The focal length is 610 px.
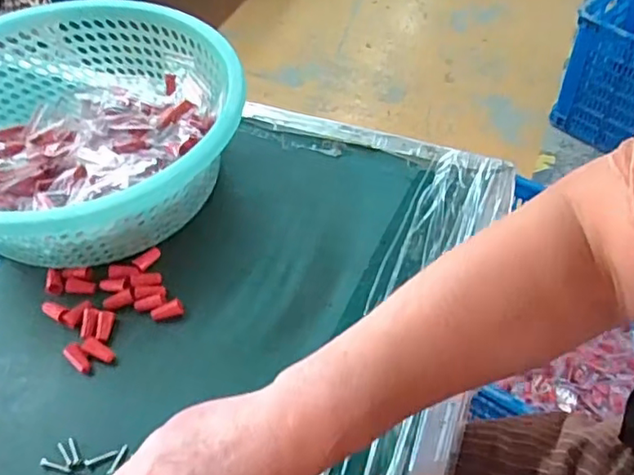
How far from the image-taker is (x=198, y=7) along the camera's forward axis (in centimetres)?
255.7

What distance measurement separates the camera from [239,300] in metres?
0.482

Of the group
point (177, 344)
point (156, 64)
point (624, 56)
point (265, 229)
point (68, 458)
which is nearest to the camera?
point (68, 458)

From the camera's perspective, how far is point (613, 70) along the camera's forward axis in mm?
1496

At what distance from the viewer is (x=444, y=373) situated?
32.5 centimetres

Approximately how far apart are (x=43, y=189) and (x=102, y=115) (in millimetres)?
97

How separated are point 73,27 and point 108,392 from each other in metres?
0.351

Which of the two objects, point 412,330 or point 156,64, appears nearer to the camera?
point 412,330

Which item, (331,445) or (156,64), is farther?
(156,64)

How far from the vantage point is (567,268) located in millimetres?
317

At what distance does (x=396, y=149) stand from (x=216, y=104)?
0.562 feet

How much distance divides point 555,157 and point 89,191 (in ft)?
4.746

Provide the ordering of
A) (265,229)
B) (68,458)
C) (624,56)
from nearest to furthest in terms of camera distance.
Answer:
(68,458) < (265,229) < (624,56)

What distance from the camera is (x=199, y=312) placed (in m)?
0.478

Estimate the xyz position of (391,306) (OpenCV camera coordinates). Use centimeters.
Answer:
(4.3, 3.9, 34.4)

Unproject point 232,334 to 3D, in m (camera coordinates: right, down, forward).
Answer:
(-0.062, 0.072, 0.463)

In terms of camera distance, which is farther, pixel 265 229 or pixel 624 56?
pixel 624 56

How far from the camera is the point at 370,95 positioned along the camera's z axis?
1820 mm

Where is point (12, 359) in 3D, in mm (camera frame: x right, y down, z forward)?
(-224, 89, 470)

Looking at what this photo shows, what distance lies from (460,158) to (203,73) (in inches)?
9.86

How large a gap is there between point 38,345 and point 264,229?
192 millimetres

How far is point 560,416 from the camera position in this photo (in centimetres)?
48.3

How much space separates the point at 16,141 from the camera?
0.544 metres
